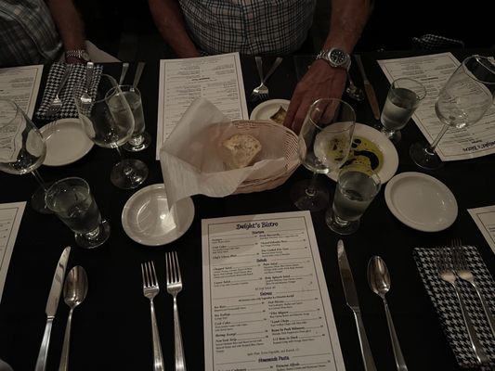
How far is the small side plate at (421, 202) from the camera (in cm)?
80.6
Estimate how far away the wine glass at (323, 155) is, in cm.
74.1
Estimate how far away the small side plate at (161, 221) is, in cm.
77.2
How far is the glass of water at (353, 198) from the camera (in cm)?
76.1
